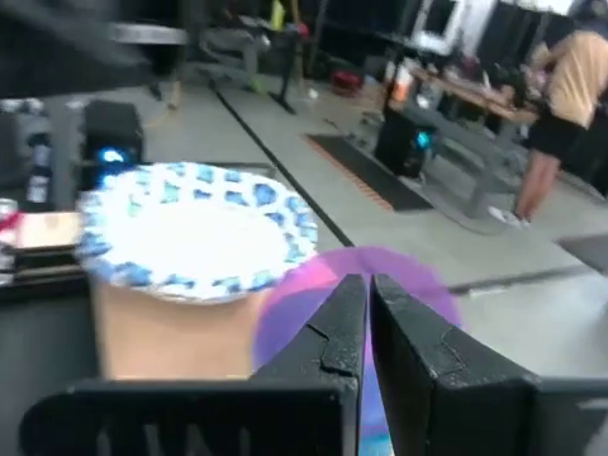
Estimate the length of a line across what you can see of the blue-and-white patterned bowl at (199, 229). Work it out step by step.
True span ≈ 17.2 cm
Edges: (83, 220), (315, 246)
Span in pixels = sqrt((315 - 83)^2 + (246 - 220)^2) = 233 px
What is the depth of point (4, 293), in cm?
45.3
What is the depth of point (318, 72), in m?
4.793
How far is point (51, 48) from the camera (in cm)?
18.0
